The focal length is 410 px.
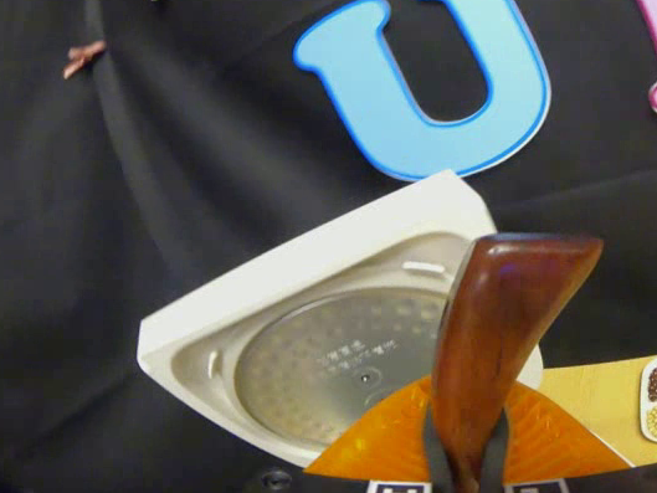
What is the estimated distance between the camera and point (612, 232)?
1.359ft

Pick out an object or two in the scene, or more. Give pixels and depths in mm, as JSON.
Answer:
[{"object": "wooden spoon", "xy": [496, 327], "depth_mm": 84}]

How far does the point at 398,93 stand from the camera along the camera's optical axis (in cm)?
44.6

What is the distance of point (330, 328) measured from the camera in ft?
0.71

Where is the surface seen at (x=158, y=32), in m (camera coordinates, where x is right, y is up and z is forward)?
(-0.310, 0.353, 0.509)

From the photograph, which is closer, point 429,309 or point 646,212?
point 429,309

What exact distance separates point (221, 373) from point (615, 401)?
1.471ft

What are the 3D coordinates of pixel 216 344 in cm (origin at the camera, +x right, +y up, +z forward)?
(-6.7, -6.3, 21.6)

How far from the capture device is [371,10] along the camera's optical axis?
40.4 cm

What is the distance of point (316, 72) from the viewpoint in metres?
0.46

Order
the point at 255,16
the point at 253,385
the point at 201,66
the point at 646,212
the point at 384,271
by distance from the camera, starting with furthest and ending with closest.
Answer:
the point at 201,66 > the point at 255,16 > the point at 646,212 > the point at 253,385 > the point at 384,271

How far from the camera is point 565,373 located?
46.4 centimetres

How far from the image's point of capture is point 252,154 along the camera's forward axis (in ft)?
1.75

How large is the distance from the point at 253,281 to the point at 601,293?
19.66 inches

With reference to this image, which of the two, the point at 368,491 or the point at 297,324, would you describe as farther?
the point at 297,324

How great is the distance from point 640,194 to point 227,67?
583 millimetres

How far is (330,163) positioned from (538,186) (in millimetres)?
274

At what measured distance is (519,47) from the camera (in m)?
0.36
